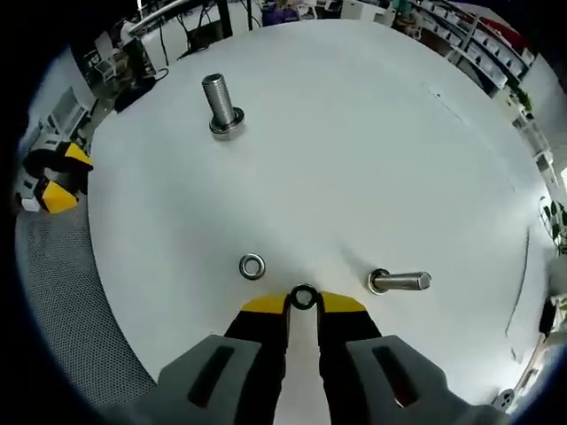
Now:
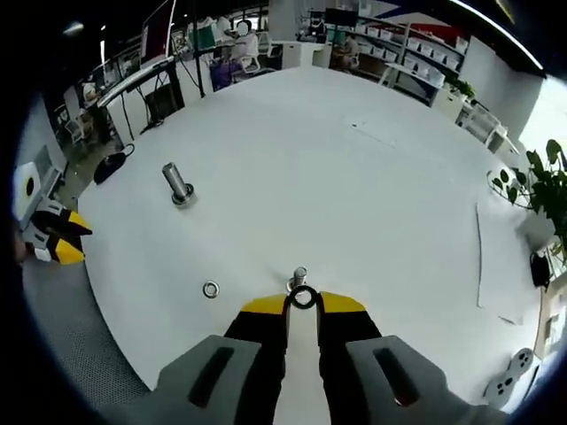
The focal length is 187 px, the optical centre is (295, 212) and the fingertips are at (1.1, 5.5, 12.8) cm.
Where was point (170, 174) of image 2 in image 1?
[213, 89]
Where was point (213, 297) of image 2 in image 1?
[255, 279]
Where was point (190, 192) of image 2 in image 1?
[237, 119]
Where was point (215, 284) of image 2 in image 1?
[259, 259]
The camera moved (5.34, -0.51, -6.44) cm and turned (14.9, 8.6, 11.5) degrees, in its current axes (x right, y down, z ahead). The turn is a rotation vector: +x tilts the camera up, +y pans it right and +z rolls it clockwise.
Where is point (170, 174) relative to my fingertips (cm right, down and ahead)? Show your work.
Match in image 1: (213, 89)
Lens distortion: too large to triangulate
Depth ≈ 19.1 cm
Right of the camera ≈ -15.4 cm
Down from the camera ≈ -4.6 cm
From the fingertips = (right, down, depth) − fingertips = (-15.4, -4.6, 19.1) − (1.1, 5.5, 12.8) = (-16.5, -10.1, 6.3) cm
If I closed now, would that point be between the fingertips? no
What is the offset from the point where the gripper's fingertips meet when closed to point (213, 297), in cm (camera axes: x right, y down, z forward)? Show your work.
Match in image 1: (255, 279)
Lens distortion: too large to triangulate
Depth ≈ 17.2 cm
Right of the camera ≈ -8.7 cm
Down from the camera ≈ 9.2 cm
From the fingertips = (right, down, depth) − fingertips = (-8.7, 9.2, 17.2) − (1.1, 5.5, 12.8) = (-9.8, 3.7, 4.4) cm
If I closed now, would that point be between the fingertips? no
